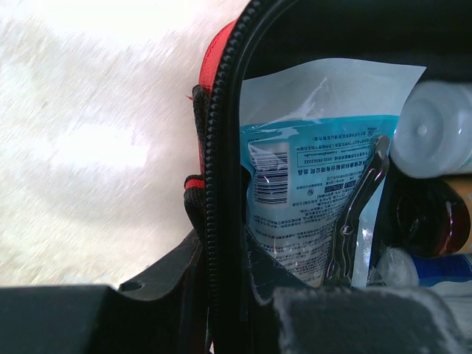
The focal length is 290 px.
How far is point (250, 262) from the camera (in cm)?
9.0
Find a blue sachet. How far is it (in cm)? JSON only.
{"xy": [310, 185], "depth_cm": 14.4}
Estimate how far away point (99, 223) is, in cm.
16.1
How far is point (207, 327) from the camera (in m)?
0.11
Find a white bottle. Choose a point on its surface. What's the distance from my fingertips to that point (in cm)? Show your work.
Where the fingertips would meet: pixel (224, 226), depth ≈ 14.8 cm
White bottle: pixel (435, 129), depth ≈ 14.4 cm
Forward = object depth - fingertip depth = 14.4 - 14.8 = -0.4 cm
Right of the fingertips ≈ 10.6 cm
Down from the fingertips ≈ -5.0 cm
Distance = sqrt(forward^2 + right^2 + down^2) = sqrt((-0.4)^2 + 10.6^2 + (-5.0)^2) = 11.7 cm
